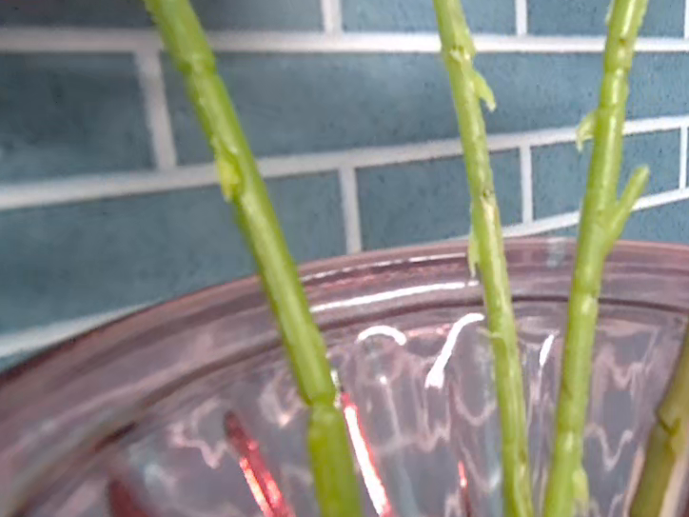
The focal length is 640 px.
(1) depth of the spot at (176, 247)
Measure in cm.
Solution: Its depth is about 24.1 cm.
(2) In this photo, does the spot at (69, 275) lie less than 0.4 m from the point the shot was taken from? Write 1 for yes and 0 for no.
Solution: 1
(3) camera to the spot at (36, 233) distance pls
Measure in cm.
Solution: I'd estimate 22.4 cm.
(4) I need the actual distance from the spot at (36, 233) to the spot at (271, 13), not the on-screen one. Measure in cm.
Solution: It comes to 9.7 cm.
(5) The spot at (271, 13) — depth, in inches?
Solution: Its depth is about 9.4 in.
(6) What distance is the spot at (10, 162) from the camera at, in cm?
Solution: Depth: 21.9 cm.
